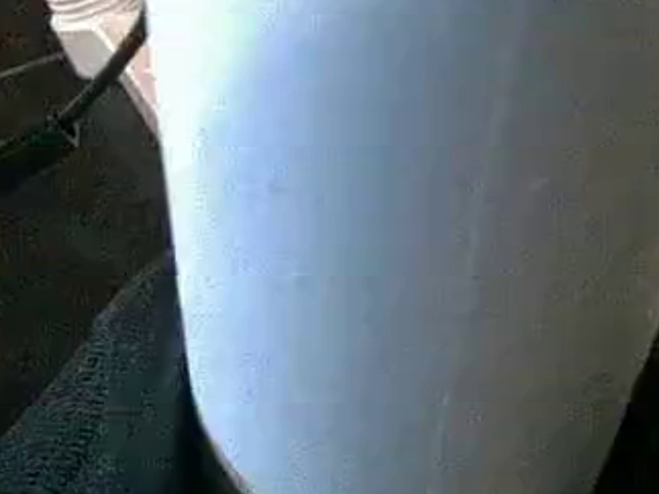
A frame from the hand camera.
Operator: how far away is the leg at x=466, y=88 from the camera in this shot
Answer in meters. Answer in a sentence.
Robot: The z-distance from the camera to the leg at x=466, y=88 is 0.044 m.
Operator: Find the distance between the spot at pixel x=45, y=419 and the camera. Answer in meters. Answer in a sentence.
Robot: Seen from the camera, the spot at pixel x=45, y=419 lies at a depth of 0.067 m.
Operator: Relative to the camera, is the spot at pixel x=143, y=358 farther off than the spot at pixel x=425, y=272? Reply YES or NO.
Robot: YES.
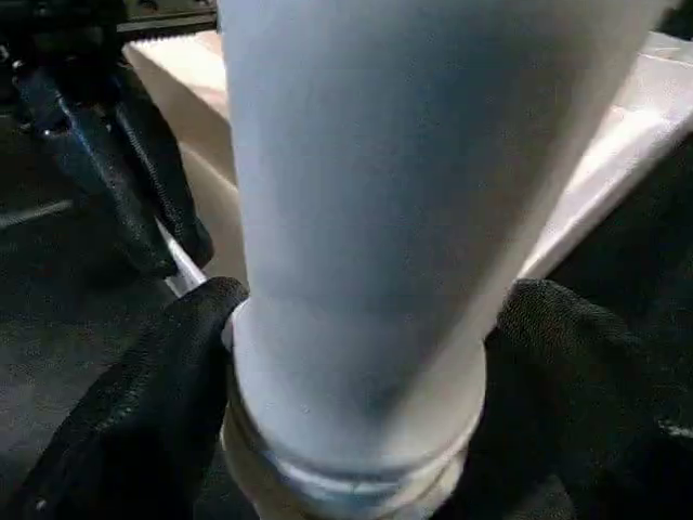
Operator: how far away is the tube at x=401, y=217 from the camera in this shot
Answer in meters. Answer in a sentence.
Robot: The z-distance from the camera to the tube at x=401, y=217 is 0.046 m.
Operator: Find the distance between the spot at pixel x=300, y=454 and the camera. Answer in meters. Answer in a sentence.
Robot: Seen from the camera, the spot at pixel x=300, y=454 lies at a depth of 0.075 m.
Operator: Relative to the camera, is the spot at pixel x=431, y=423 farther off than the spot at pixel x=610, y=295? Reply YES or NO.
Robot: NO.
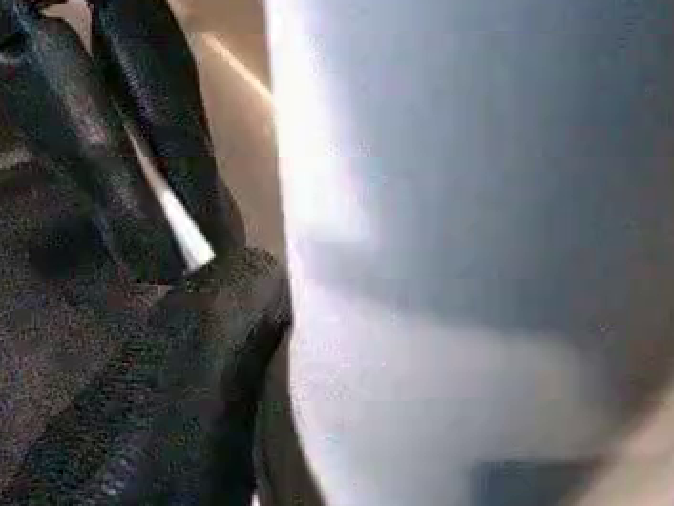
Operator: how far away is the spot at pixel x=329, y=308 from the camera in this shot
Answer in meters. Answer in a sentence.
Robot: The z-distance from the camera to the spot at pixel x=329, y=308 is 0.064 m.
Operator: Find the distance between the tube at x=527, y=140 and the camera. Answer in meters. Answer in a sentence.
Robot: Seen from the camera, the tube at x=527, y=140 lies at a depth of 0.046 m.
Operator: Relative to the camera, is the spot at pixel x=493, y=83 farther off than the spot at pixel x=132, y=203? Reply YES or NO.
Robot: NO.
